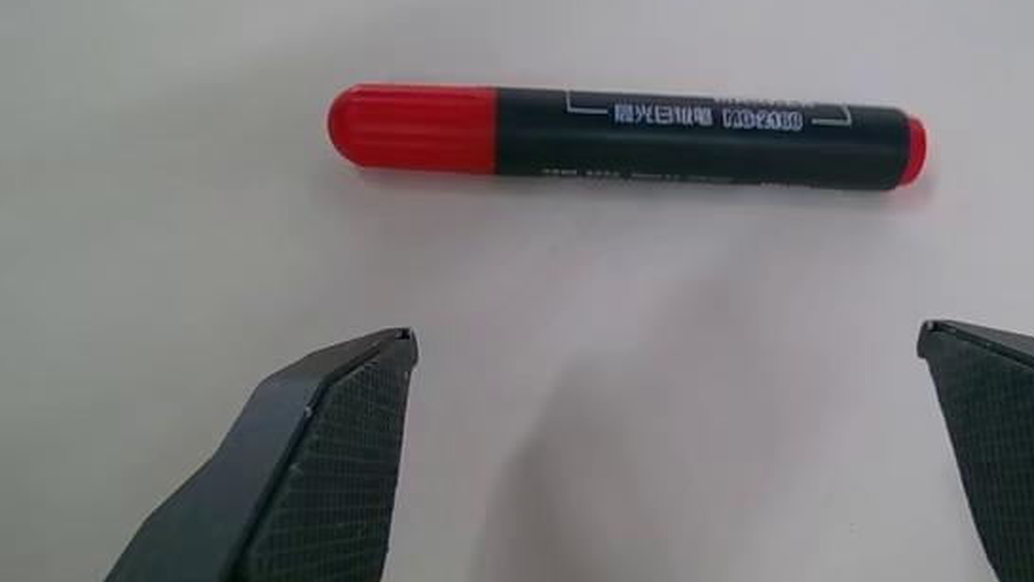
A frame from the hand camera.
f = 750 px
grip width for the red marker at (x=623, y=137):
0.6 inches
the red marker at (x=623, y=137) length estimate:
4.7 inches
